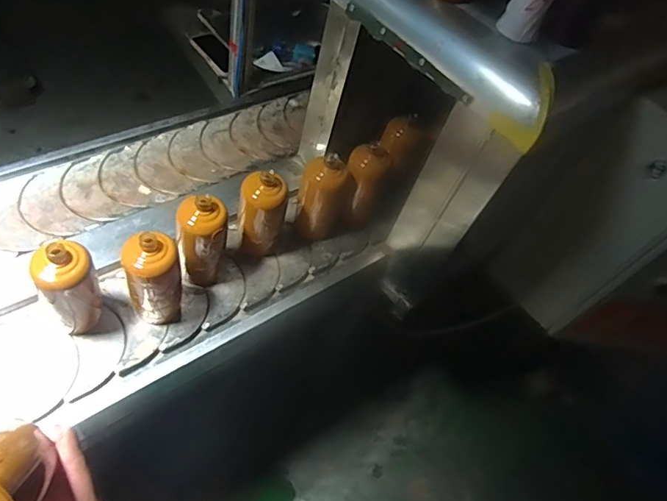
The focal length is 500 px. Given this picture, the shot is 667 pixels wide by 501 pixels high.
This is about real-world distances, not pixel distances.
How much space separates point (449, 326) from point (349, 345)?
0.956ft

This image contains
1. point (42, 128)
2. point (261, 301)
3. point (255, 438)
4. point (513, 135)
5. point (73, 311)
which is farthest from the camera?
point (42, 128)

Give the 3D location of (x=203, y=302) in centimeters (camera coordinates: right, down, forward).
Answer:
(-23.1, 9.2, 85.8)

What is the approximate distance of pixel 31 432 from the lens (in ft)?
1.448

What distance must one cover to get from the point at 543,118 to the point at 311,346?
0.841 metres

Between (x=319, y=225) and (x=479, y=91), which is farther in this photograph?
(x=319, y=225)

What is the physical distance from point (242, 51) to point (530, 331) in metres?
1.103

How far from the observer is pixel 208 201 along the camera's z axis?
0.762 meters

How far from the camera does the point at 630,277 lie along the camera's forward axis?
0.925m

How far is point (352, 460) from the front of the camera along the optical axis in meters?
1.409

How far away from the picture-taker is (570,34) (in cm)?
71.3

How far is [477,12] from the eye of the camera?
734 mm

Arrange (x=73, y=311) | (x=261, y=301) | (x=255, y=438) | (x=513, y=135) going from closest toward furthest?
(x=513, y=135), (x=73, y=311), (x=261, y=301), (x=255, y=438)

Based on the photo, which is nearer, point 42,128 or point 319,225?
point 319,225

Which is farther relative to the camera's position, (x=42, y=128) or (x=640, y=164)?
(x=42, y=128)

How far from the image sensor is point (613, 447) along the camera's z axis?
1.426 metres

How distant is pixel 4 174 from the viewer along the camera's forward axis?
0.910 metres

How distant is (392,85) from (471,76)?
34.4 cm

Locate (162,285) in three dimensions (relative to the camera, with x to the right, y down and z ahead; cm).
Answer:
(-28.0, 5.7, 79.1)

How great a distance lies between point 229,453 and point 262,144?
2.506ft

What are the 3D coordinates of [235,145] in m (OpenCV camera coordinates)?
(-0.224, -0.238, 1.108)

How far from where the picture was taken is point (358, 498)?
137.5cm

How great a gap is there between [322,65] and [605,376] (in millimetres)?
1155
